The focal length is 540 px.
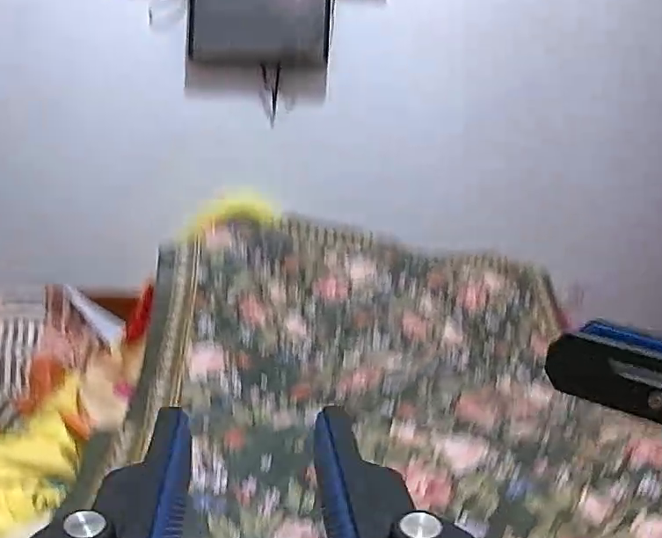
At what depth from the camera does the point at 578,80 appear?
1.652m

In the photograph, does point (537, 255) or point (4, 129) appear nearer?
point (4, 129)

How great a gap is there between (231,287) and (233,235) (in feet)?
0.413

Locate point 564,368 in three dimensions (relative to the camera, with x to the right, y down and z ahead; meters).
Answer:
(0.067, 0.027, 0.141)

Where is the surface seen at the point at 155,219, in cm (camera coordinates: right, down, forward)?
(-53.9, -15.7, 160.1)

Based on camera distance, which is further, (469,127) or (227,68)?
(469,127)

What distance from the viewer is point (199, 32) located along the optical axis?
1.371 meters

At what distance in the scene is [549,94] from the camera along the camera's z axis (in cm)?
165.3

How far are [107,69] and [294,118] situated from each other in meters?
0.580

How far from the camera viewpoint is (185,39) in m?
1.436

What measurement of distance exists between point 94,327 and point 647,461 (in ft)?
3.188

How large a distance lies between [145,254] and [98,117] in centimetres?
45.9

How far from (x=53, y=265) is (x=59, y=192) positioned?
0.246m

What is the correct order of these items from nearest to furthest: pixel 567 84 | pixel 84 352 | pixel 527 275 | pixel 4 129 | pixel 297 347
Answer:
pixel 297 347, pixel 84 352, pixel 527 275, pixel 4 129, pixel 567 84

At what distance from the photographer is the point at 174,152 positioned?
1.543 metres

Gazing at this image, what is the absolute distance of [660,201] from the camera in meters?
1.858

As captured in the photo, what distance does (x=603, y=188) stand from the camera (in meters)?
1.799

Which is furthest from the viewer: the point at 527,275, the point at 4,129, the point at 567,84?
the point at 567,84

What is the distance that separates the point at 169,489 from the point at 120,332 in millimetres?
1009

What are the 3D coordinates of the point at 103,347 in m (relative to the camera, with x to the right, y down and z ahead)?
(-0.444, 0.154, 0.985)

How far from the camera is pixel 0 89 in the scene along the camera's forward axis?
4.501 feet

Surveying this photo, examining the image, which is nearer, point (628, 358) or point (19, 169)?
point (628, 358)

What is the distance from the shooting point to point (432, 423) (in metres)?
0.510
